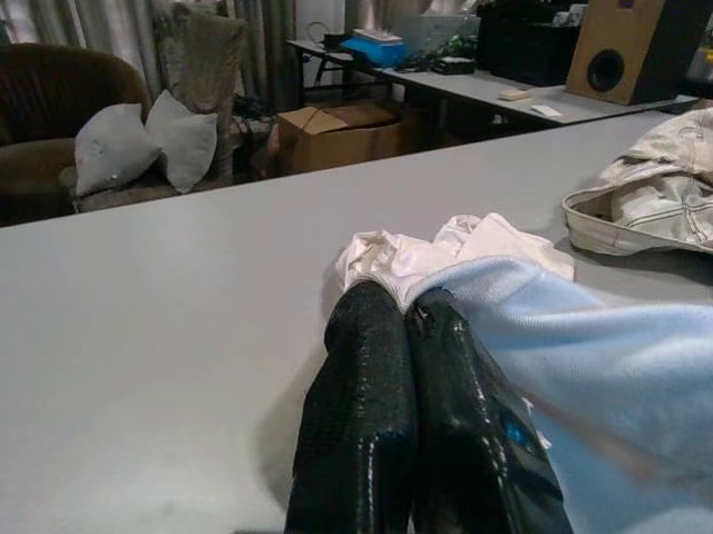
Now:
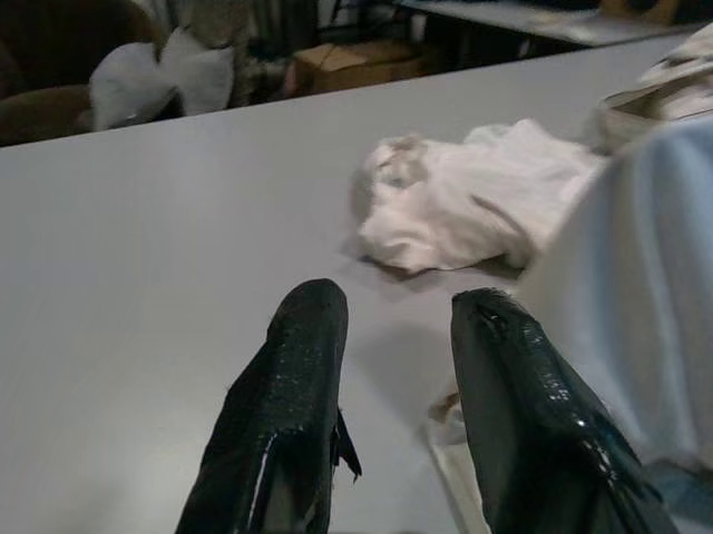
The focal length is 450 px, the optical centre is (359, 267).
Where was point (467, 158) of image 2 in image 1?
[437, 258]
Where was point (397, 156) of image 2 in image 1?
[369, 251]
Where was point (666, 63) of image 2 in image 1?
[623, 162]
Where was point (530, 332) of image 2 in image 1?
on the gripper
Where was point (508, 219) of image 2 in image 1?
hidden
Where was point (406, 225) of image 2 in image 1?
hidden
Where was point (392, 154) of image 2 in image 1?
[365, 248]
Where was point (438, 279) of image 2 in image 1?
hidden
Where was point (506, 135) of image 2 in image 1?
[475, 231]
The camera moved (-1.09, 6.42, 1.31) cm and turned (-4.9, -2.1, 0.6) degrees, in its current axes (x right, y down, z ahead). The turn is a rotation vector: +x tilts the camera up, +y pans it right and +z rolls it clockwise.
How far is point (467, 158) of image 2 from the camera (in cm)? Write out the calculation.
Same point in image 1: (437, 258)
Lens distortion: small
Without the rotation = (437, 258) rotated by (4.9, 2.1, -0.6) degrees = (454, 218)
Shift in y = 218 − 158 = 60 px
Pixels from centre = 218 − 267 = -49 px
Depth = (focal length × move down − pixels from centre × move ahead) ÷ shift = (450 × 6.42 − (-49) × 1.31) ÷ 60 = (2889 − (-64.19)) ÷ 60 = 2953.19 ÷ 60 = 49.2 cm
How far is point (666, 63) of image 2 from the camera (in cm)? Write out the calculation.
Same point in image 1: (623, 162)
Lens distortion: small
Without the rotation = (623, 162) rotated by (4.9, 2.1, -0.6) degrees = (651, 115)
Shift in y = 115 − 63 = 52 px
Pixels from centre = 115 − 267 = -152 px
Depth = (focal length × move down − pixels from centre × move ahead) ÷ shift = (450 × 6.42 − (-152) × 1.31) ÷ 52 = (2889 − (-199.12)) ÷ 52 = 3088.12 ÷ 52 = 59.4 cm
